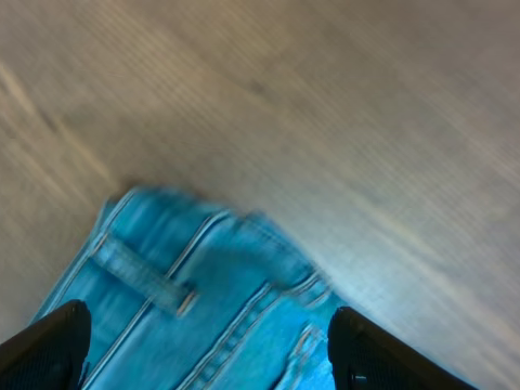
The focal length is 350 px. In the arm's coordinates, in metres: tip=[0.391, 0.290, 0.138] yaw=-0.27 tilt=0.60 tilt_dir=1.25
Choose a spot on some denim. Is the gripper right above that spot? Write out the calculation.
Denim: at (209, 299)
Spot straight below the gripper: (202, 276)
Gap right in the picture ≈ 0.005 m
Gap up in the picture ≈ -0.015 m
Picture right, in the arm's axes = (cos(yaw), sin(yaw)) = (cos(-0.27), sin(-0.27)) = (0.964, -0.267)
Picture up, in the arm's axes = (-sin(yaw), cos(yaw)) = (0.267, 0.964)
Move = gap right * picture right + gap up * picture up = 0.005 * (0.964, -0.267) + (-0.015) * (0.267, 0.964) = (0.001, -0.016) m
Target = tip + move = (0.391, 0.290) + (0.001, -0.016) = (0.392, 0.274) m
Length of the move = sqrt(0.001^2 + (-0.016)^2) = 0.016 m
Lined up (within 0.02 m)? 0.016 < 0.02, so yes
